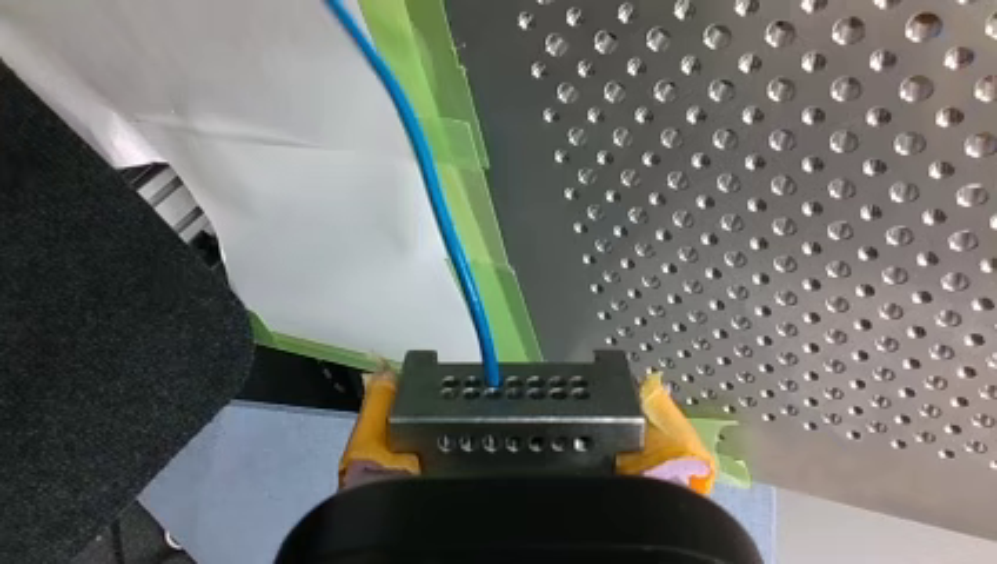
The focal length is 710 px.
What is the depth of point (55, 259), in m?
0.50
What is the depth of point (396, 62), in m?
0.31
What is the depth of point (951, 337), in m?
0.28
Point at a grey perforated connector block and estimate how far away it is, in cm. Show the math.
Pixel: (551, 424)
Opposite edges: (391, 414), (640, 411)
Span in the image = sqrt((640 - 391)^2 + (414 - 411)^2) = 249 px
Real span: about 4.3 cm
Distance = focal length * real span / span in the image = 710 * 4.3 / 249 = 12.3 cm
